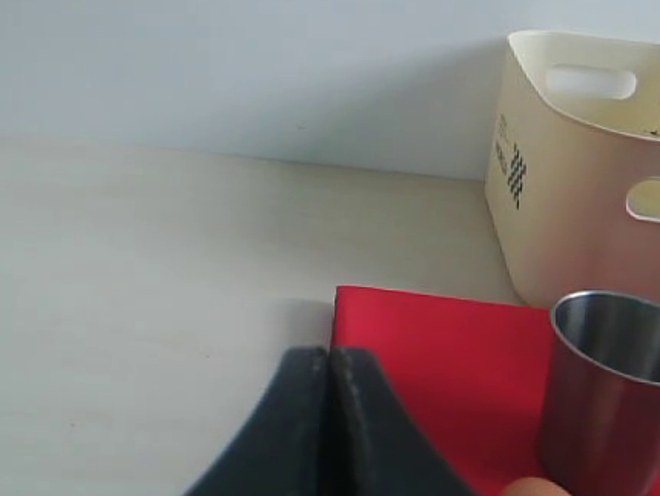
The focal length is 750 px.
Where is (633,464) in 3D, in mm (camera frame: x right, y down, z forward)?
(138, 98, 354)

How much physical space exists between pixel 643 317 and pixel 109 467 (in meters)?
0.273

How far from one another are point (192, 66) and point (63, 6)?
0.387ft

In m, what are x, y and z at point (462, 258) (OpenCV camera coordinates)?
(0.101, 0.008, 0.575)

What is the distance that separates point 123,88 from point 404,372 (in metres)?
0.392

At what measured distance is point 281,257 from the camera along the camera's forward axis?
551 mm

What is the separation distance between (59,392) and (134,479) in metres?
0.076

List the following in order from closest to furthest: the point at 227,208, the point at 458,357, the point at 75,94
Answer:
the point at 458,357
the point at 227,208
the point at 75,94

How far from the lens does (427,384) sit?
0.427m

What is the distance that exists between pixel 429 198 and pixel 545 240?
6.96 inches

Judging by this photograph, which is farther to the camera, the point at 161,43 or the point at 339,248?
the point at 161,43

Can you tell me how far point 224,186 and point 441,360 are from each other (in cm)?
27.9

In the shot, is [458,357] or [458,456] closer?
[458,456]

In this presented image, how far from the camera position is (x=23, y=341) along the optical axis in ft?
1.462

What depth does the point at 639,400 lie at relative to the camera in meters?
0.334

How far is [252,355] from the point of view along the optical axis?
45.2 centimetres

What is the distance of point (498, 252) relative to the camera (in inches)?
23.19

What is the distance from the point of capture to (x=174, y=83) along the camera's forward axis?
667mm

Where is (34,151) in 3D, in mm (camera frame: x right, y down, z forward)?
(-262, -86, 670)

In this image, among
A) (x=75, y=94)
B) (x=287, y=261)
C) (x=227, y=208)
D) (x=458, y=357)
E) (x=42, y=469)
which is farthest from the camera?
(x=75, y=94)

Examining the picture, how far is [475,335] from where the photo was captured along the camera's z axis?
1.537 feet

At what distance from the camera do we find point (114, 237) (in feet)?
1.826

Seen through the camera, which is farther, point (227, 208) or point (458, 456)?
point (227, 208)
